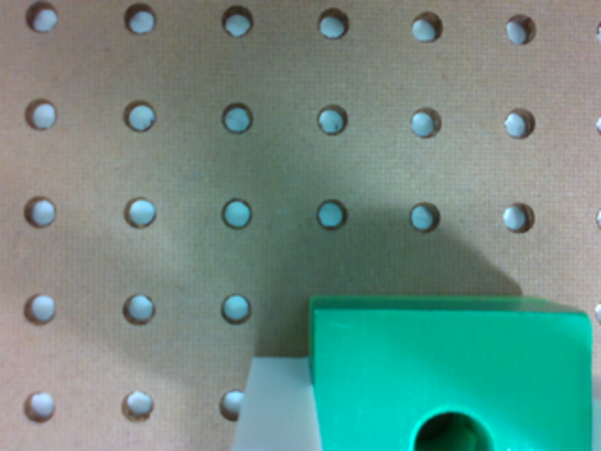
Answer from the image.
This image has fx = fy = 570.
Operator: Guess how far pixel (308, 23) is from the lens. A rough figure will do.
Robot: Approx. 15 cm
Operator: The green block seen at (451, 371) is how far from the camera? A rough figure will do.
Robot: Approx. 12 cm
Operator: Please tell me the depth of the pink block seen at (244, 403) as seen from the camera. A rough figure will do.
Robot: I don't see any pink block in this image.
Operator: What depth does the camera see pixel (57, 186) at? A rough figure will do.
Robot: Approx. 15 cm
